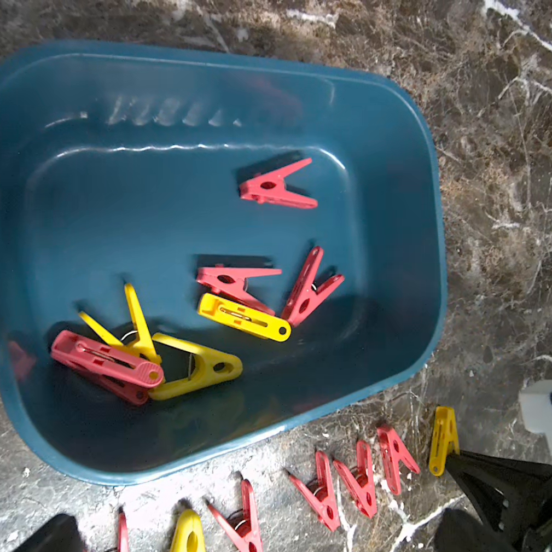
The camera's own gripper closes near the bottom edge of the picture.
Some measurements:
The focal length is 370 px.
Q1. you're the gripper. is the red peg at pixel 356,477 less than 0.5 meters from your fingertips? Yes or no?
A1. yes

Q2. how much to move the arm left or right and up or down so it lines up with the red clothespin at pixel 265,187
Tell me briefly.
A2. Go 0.007 meters right and 0.050 meters up.

